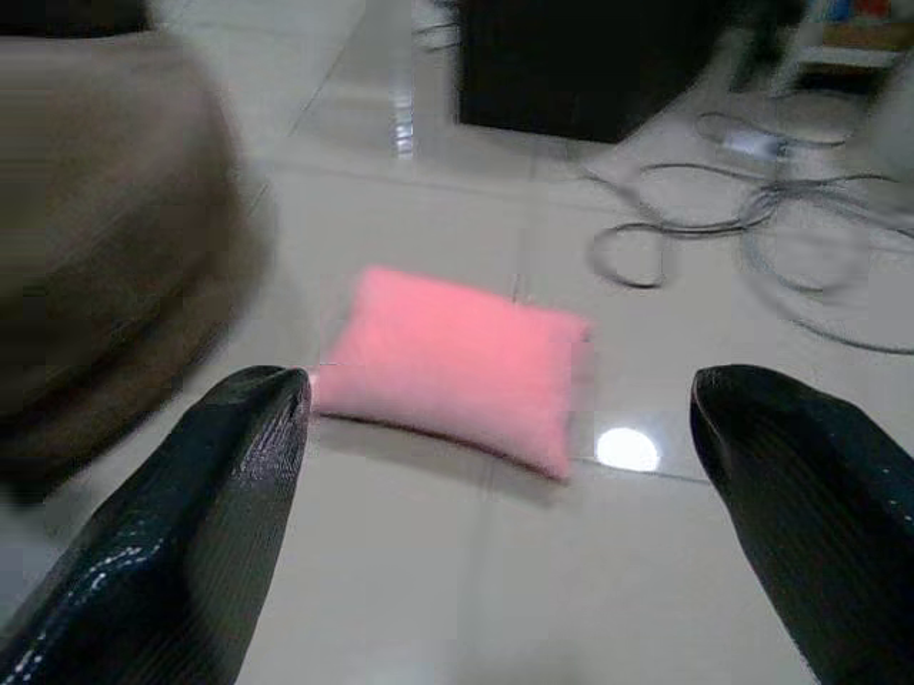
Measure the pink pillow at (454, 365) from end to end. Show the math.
Actual size ≈ 33.1 cm
Edge pixels: (342, 334), (571, 398)
Size in the image = sqrt((571 - 342)^2 + (398 - 334)^2) = 238 px
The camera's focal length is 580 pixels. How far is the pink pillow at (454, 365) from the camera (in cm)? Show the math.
Distance = focal length * actual size / size in the image = 580 * 33.1 / 238 = 80.7 cm
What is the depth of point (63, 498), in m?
0.798
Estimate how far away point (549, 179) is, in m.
1.147
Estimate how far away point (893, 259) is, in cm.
100.4
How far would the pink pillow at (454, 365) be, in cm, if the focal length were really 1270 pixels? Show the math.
Distance = focal length * actual size / size in the image = 1270 * 33.1 / 238 = 176.6 cm
